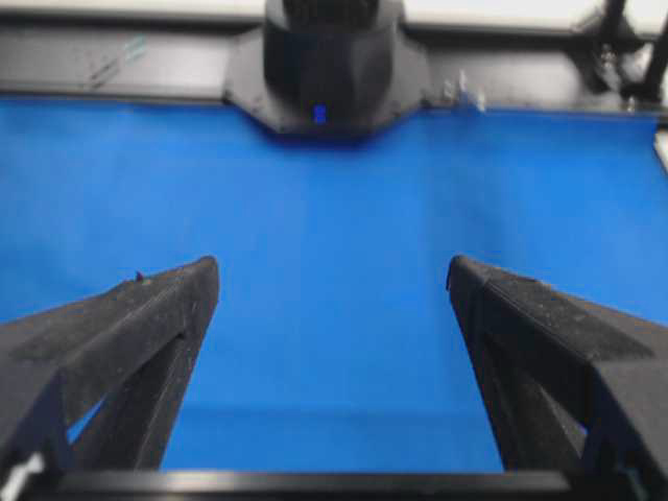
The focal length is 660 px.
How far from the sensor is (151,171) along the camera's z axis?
1.857 feet

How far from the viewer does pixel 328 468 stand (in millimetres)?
387

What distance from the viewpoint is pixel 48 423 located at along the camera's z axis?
9.0 cm

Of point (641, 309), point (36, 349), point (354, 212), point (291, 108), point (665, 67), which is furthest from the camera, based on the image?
point (665, 67)

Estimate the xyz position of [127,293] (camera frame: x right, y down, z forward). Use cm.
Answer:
(-3.8, 0.9, 12.9)

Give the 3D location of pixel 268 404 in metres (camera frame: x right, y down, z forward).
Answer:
(-0.033, 0.098, 0.414)

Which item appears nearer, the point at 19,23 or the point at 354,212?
the point at 354,212

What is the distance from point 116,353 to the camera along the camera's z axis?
0.356 feet

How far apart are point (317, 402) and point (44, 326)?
322 mm

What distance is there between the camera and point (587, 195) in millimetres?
569

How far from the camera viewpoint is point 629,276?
505 mm

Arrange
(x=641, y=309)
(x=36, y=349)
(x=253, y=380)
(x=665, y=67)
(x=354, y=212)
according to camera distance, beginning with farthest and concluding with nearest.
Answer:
1. (x=665, y=67)
2. (x=354, y=212)
3. (x=641, y=309)
4. (x=253, y=380)
5. (x=36, y=349)

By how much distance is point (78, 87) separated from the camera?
0.647m

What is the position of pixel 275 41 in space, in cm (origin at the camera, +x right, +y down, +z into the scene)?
(-4.1, -17.9, 57.8)

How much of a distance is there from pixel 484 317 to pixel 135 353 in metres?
0.070

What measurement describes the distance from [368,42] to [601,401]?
51.8 cm

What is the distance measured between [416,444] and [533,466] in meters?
0.291

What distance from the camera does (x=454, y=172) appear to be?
58.2 cm

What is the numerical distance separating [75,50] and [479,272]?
26.25 inches

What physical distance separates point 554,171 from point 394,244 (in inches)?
7.08

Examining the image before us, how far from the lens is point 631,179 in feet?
1.928

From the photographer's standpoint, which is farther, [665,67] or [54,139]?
[665,67]
